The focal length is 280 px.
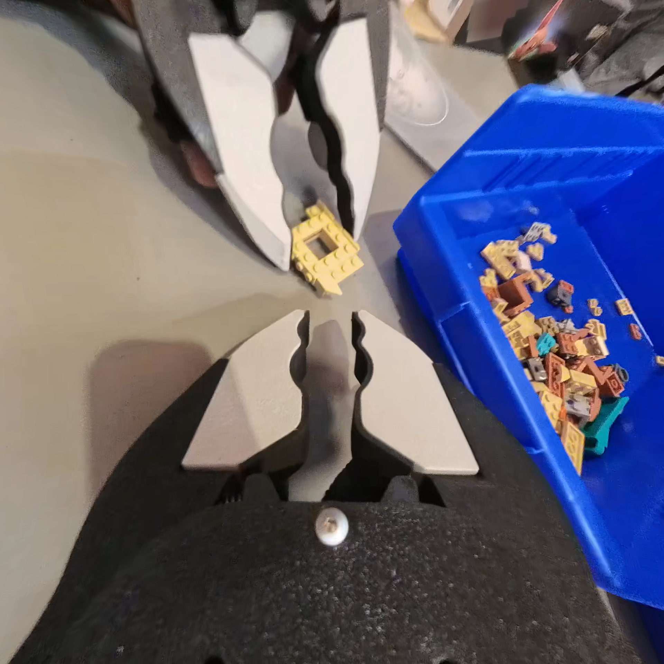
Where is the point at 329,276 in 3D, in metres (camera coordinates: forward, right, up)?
(0.159, -0.002, 0.031)

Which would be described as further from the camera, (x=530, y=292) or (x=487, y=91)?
(x=487, y=91)

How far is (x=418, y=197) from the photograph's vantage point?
14.7 centimetres

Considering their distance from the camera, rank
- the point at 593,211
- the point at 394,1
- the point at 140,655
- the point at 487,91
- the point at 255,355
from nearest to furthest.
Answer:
the point at 140,655, the point at 255,355, the point at 394,1, the point at 593,211, the point at 487,91

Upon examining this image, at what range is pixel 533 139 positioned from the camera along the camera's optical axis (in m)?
0.140

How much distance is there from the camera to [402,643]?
0.125 ft

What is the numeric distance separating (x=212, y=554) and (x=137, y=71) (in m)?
0.247

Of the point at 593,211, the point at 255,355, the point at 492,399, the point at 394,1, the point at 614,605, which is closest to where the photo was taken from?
the point at 255,355

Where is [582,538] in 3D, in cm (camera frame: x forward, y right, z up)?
(12.5, 11.3, -9.3)

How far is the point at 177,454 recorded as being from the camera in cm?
6.5

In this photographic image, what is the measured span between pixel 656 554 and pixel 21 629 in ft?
0.820

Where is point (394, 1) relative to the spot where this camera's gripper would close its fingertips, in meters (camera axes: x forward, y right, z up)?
(0.126, 0.061, 0.312)

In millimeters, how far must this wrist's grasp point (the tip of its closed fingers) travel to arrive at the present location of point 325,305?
26

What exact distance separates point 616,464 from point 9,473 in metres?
0.315

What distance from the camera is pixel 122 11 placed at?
11.7 cm

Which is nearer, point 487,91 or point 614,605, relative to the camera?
point 614,605

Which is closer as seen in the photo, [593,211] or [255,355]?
[255,355]

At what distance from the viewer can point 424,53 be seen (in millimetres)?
296

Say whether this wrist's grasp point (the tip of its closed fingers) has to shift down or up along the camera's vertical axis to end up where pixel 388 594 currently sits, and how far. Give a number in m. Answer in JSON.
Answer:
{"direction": "down", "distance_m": 0.048}

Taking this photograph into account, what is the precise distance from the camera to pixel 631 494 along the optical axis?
0.158 metres

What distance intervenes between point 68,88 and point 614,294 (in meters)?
0.467

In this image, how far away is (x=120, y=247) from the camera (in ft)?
0.448

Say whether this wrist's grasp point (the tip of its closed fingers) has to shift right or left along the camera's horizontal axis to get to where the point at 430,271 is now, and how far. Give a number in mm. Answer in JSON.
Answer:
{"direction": "right", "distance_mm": 55}

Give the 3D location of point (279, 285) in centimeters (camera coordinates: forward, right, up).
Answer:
(16.2, -3.1, 2.7)

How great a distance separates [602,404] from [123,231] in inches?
13.92

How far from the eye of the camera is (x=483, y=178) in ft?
0.509

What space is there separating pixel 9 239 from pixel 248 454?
150mm
